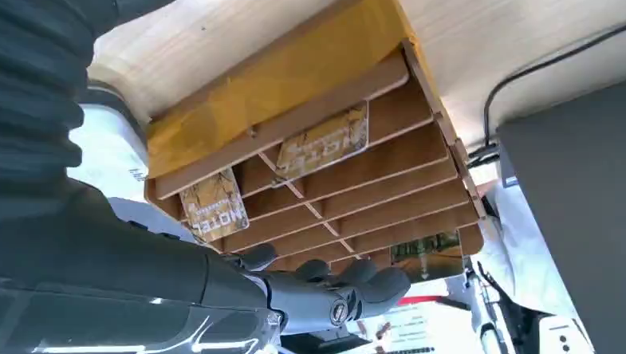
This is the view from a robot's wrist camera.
Q1. What's the camera's distance to the rack at (352, 82)? Use cm. Roughly is fine. Return JSON.
A1. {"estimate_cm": 18}

Q2. How far apart are the point at (265, 133) and the rack at (352, 82) in real space, point to point? Use cm. Roughly is fine. Return JSON.
A2. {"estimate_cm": 6}

Q3. Does the point at (265, 133) appear deeper in the image than the point at (107, 159)? Return JSON.
A3. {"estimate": false}

Q4. Find the distance between the point at (517, 111) and the camera. Use cm. Roughly is fine. Return JSON.
A4. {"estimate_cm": 36}

Q5. I want to know how far the point at (399, 253) is from the camera. Use cm. Roughly is fine. Return JSON.
A5. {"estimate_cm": 27}

Q6. Assess if the point at (200, 88) is at a larger distance from the camera than the point at (352, 5). Return JSON.
A6. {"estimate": true}

